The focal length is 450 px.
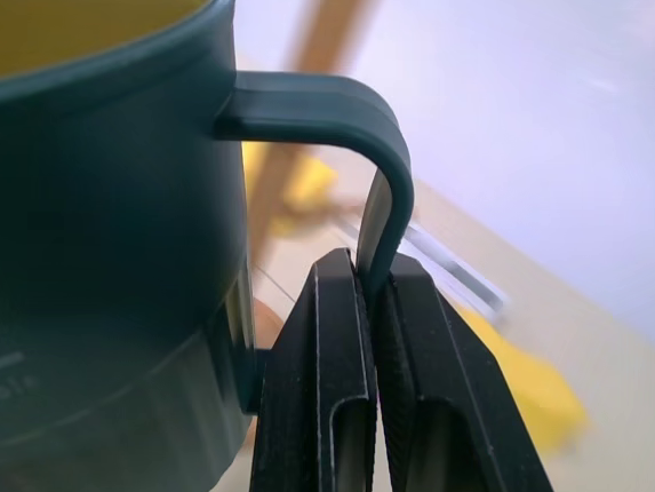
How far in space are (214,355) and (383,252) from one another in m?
0.036

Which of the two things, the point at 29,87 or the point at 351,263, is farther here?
the point at 351,263

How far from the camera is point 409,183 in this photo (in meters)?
0.066

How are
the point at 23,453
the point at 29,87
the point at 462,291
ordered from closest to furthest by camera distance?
1. the point at 29,87
2. the point at 23,453
3. the point at 462,291

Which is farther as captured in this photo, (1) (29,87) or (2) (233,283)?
(2) (233,283)

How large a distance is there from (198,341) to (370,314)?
0.099ft

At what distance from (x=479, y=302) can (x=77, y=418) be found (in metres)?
0.414

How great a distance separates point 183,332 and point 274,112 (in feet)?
0.128

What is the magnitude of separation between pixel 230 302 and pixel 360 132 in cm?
3.9

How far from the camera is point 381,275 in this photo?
7.6cm

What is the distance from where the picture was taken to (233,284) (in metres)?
0.081

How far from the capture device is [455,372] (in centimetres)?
6.3

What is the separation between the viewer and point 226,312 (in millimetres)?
81

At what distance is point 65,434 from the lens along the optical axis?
0.235 ft

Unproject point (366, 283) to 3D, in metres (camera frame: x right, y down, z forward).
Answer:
(0.007, 0.006, 0.078)

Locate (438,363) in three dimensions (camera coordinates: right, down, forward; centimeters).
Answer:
(1.5, 1.6, 6.3)

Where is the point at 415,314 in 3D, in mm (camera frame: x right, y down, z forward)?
(14, 10, 70)

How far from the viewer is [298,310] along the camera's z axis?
7.5cm

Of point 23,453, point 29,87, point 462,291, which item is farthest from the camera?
point 462,291

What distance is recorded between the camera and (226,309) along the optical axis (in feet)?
0.266

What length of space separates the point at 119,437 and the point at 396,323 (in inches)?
2.08

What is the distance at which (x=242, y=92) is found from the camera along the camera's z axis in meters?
0.067
